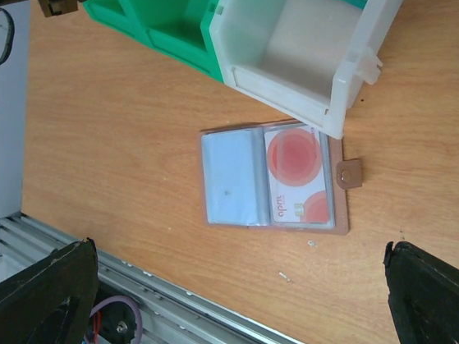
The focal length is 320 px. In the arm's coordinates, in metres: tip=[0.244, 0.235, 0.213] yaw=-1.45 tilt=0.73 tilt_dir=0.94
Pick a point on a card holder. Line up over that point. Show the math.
Card holder: pixel (233, 181)
Spot straight below the gripper: (376, 189)
Offset right in the picture ≈ -0.133 m
Offset up in the picture ≈ 0.002 m
Picture right, in the arm's axes = (cos(yaw), sin(yaw)) = (cos(-1.45), sin(-1.45)) = (0.121, -0.993)
Picture up, in the arm's axes = (-sin(yaw), cos(yaw)) = (0.993, 0.121)
Move = offset right × picture right + offset up × picture up = -0.133 × (0.121, -0.993) + 0.002 × (0.993, 0.121) = (-0.014, 0.132) m
Goal = tip + move = (0.244, 0.235) + (-0.014, 0.132) = (0.230, 0.367) m
Length of the move = √((-0.014)² + 0.132²) = 0.133 m
Lined up before moving (within 0.02 m)? 0.133 ≥ 0.02, so no
